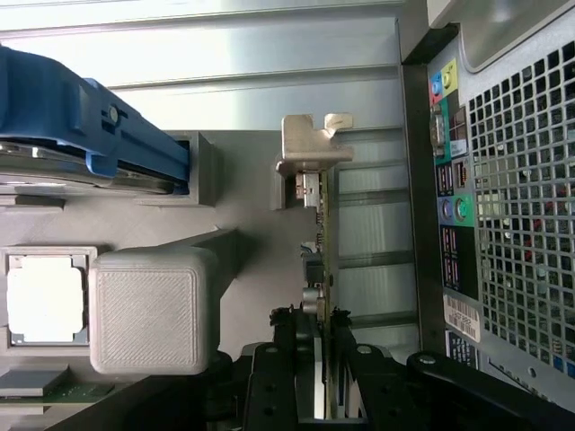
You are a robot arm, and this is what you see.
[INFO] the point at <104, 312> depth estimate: 8.1 centimeters
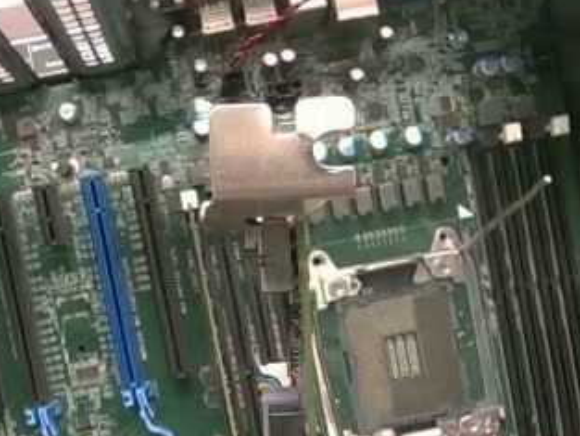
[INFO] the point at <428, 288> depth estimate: 32.0 centimeters
